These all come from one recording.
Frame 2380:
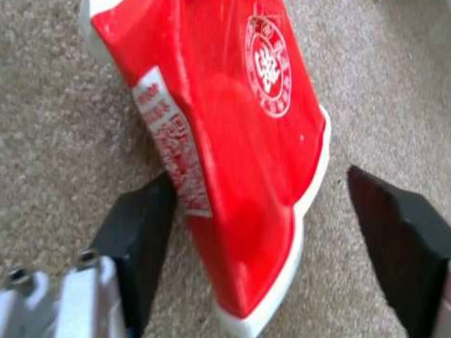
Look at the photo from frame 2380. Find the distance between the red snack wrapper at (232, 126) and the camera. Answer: It's roughly 12.5 cm from the lens.
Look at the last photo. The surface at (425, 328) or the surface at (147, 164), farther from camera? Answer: the surface at (147, 164)
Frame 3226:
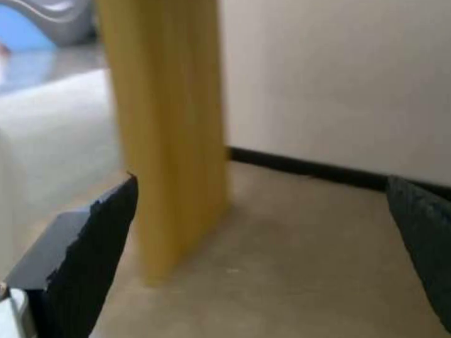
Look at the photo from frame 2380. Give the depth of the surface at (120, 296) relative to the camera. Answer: Close to 9.4 cm.
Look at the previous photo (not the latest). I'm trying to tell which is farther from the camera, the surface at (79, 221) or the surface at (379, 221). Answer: The surface at (79, 221), by depth.
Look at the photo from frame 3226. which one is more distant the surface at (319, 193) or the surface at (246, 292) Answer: Looks like the surface at (319, 193).
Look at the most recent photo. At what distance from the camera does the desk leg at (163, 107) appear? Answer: Looks like 77.0 cm.
